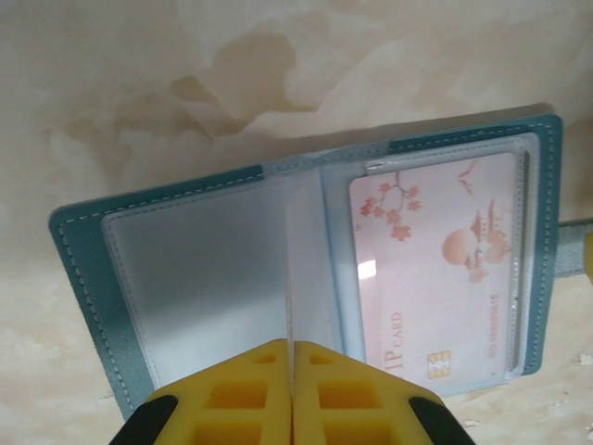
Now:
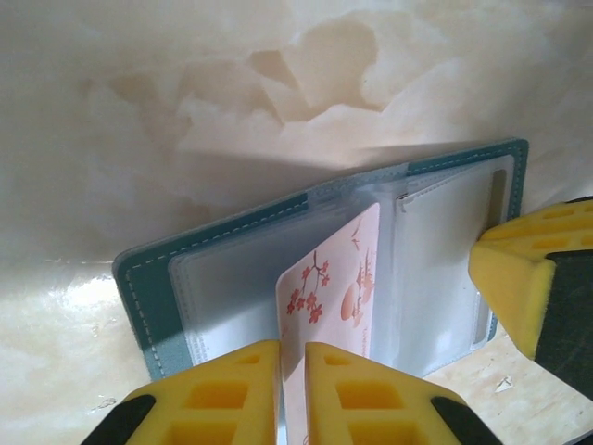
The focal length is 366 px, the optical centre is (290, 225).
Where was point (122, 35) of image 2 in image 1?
[65, 91]
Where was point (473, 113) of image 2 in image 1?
[437, 94]
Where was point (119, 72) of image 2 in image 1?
[68, 119]
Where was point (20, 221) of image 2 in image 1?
[21, 241]
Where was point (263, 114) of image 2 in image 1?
[192, 133]
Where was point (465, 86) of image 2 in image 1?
[418, 67]
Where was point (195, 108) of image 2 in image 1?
[131, 137]
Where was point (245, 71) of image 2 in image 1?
[167, 99]
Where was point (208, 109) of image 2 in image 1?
[142, 137]
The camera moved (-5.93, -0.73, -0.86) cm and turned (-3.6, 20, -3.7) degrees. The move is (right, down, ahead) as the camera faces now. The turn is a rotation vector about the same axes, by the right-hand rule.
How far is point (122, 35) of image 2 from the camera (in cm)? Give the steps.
In image 1: (65, 91)
Lens distortion: small
With the camera's turn undone = (65, 91) rotated by (3.6, -20, 3.7) degrees = (-169, -18)
Parallax in x = -169 - 122 = -291 px
Pixels from centre = -169 - 290 = -459 px
Depth = (focal length * move right - pixels from centre * move ahead) / parallax = (366 * (-5.93) - (-459) * (-0.86)) / (-291) = (-2170.38 - 394.74) / (-291) = -2565.12 / (-291) = 8.8 cm
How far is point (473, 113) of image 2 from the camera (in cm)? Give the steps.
In image 1: (437, 94)
Lens distortion: small
With the camera's turn undone = (437, 94) rotated by (3.6, -20, 3.7) degrees = (312, 84)
Parallax in x = 312 - 473 = -161 px
Pixels from centre = 312 - 290 = 22 px
Depth = (focal length * move right - pixels from centre * move ahead) / parallax = (366 * (-5.93) - 22 * (-0.86)) / (-161) = (-2170.38 - (-18.92)) / (-161) = -2151.46 / (-161) = 13.4 cm
